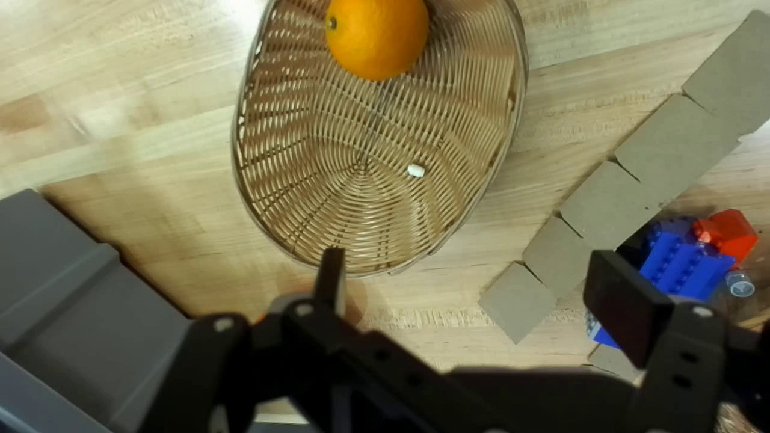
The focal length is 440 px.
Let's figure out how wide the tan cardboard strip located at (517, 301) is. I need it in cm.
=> ~4.5 cm
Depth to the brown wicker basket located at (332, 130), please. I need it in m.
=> ~0.322 m
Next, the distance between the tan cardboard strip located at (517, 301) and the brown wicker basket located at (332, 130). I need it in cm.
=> ~19.4 cm
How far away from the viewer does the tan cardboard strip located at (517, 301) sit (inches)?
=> ~13.6 in
